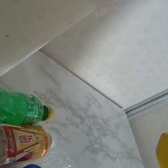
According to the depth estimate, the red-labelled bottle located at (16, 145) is 0.28 meters from the camera.
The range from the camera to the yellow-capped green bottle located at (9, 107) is 0.30 meters.
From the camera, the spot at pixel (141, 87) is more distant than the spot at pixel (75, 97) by 0.23 meters.
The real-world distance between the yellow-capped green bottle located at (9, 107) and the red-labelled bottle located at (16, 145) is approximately 0.06 meters.
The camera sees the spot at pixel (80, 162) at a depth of 0.48 meters.
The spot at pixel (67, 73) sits 0.66 meters from the camera.
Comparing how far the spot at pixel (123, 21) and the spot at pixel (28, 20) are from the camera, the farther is the spot at pixel (123, 21).
